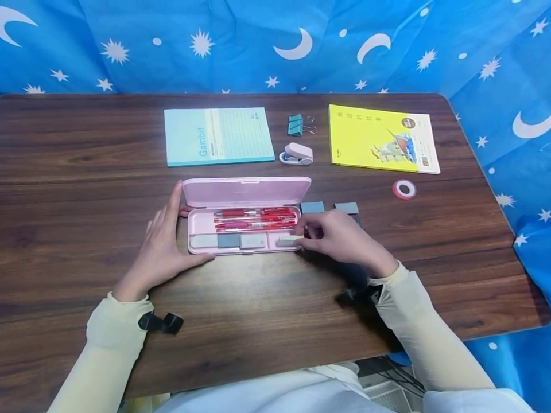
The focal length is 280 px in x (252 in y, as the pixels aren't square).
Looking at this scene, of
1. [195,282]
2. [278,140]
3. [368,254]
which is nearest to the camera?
[368,254]

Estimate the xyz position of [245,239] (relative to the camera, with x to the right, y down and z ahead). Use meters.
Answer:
(-0.053, 0.063, 0.468)

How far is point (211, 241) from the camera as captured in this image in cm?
47.2

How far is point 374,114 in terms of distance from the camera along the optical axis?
25.37 inches

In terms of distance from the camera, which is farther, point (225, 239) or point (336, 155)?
point (336, 155)

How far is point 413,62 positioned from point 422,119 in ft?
0.453

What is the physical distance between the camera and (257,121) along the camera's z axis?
58.4cm

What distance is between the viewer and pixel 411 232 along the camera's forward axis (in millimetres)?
553

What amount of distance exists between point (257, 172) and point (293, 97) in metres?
0.239

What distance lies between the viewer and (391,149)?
24.02 inches

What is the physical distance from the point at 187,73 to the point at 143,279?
442mm

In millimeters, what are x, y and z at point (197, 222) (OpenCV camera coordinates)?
(-137, 31, 476)

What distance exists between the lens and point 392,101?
2.237ft

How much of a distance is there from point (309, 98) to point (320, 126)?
0.305 ft

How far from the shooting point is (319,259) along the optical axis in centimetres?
50.3

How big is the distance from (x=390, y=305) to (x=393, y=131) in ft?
1.410

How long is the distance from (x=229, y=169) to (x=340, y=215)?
238 millimetres

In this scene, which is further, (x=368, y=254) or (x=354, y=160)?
(x=354, y=160)

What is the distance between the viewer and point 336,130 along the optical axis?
603mm

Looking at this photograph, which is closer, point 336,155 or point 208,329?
point 208,329

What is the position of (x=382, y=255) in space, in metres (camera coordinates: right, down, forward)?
(0.152, 0.077, 0.400)

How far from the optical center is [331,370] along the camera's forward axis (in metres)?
0.558

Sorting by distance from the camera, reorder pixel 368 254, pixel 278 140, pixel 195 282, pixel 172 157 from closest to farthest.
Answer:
pixel 368 254, pixel 195 282, pixel 172 157, pixel 278 140
